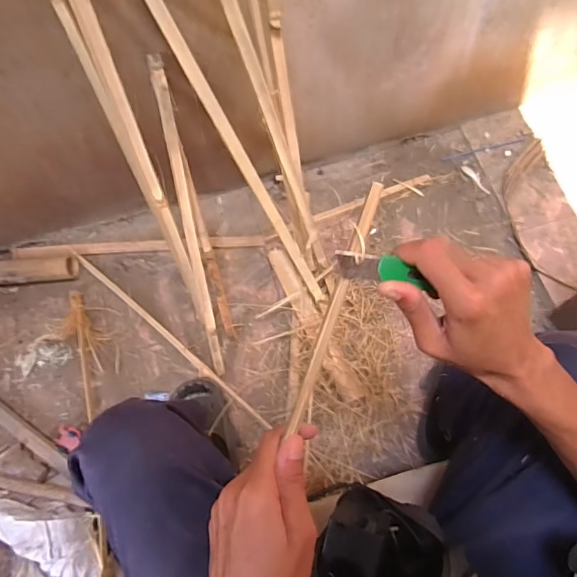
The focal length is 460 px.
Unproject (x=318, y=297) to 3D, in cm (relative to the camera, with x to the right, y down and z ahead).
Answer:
(6.7, 2.0, 96.5)

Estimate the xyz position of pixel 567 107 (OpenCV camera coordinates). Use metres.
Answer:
(0.766, -0.496, 1.190)

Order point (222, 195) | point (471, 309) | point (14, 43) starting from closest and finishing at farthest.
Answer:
point (471, 309) < point (14, 43) < point (222, 195)

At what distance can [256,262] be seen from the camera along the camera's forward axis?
1104 mm

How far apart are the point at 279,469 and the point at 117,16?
0.758m

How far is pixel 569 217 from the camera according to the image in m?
1.061

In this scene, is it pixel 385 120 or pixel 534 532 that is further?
pixel 385 120

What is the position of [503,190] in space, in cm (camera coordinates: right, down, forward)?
(54.6, -24.7, 111.1)

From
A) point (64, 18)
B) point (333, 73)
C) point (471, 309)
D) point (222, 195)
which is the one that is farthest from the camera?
point (222, 195)

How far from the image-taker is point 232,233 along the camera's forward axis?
1.158m

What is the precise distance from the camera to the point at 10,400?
106.0 centimetres

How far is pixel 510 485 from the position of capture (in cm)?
47.7

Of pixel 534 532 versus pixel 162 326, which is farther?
pixel 162 326

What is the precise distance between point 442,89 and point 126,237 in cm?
85.5

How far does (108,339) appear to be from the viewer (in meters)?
1.091

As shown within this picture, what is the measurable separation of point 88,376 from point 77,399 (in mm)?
53

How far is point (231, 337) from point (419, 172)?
2.115 feet

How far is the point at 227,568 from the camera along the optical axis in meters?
0.318

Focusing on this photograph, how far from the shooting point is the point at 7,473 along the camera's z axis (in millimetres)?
950

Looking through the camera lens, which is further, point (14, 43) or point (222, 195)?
point (222, 195)

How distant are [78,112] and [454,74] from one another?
0.799 metres

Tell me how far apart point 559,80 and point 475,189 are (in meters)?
0.372

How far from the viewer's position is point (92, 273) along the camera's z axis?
114.8cm
